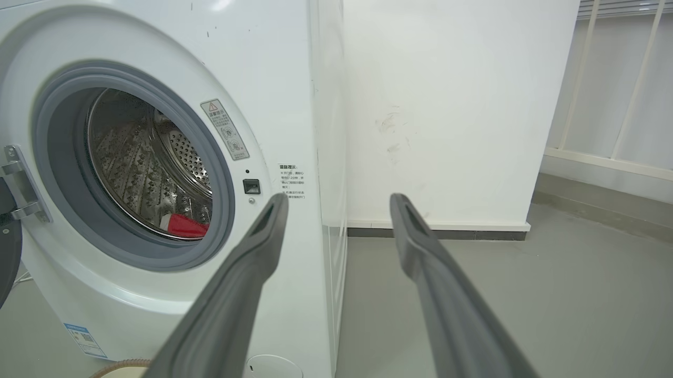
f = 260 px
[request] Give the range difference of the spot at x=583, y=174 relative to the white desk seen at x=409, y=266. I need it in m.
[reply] Not visible.
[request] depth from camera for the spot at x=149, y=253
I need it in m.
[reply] 0.48m.
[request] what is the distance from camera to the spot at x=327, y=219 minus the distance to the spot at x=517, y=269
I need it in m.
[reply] -0.46m.
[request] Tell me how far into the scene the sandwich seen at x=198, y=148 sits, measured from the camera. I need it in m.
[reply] Not in view.
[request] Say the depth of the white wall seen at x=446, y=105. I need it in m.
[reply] 0.86m.
